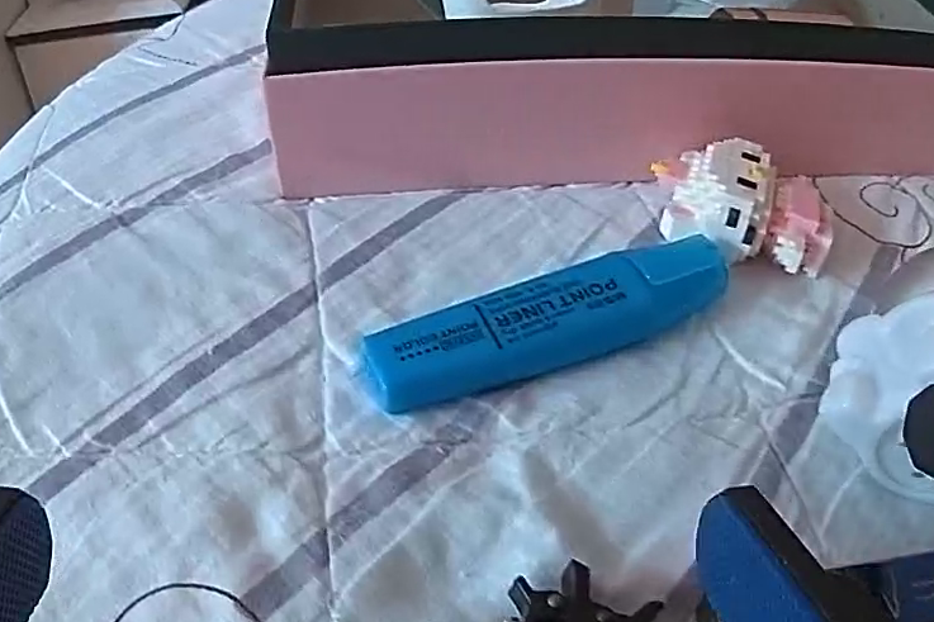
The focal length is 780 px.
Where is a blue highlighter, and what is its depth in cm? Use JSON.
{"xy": [544, 328], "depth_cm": 18.9}
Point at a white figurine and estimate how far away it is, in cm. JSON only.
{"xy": [924, 354], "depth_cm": 13.9}
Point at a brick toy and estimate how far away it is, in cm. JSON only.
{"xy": [747, 202], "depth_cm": 20.2}
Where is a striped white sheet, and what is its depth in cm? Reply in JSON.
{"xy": [157, 322], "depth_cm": 21.3}
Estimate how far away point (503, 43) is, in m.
0.222
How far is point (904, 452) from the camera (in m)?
0.151
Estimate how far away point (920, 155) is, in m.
0.240
